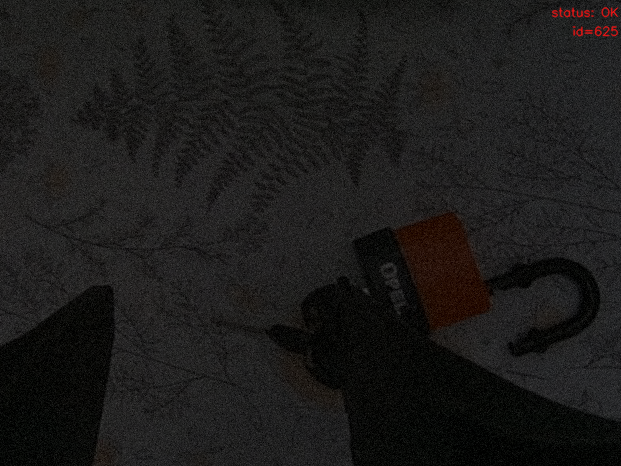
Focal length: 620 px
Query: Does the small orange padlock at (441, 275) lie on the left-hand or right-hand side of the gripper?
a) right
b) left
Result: a) right
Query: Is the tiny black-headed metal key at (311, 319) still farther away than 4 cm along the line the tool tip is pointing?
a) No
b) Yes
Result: b) Yes
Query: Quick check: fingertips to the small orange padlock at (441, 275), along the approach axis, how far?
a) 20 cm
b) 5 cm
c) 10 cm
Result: b) 5 cm
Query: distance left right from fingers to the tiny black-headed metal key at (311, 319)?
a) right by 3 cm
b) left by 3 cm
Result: a) right by 3 cm
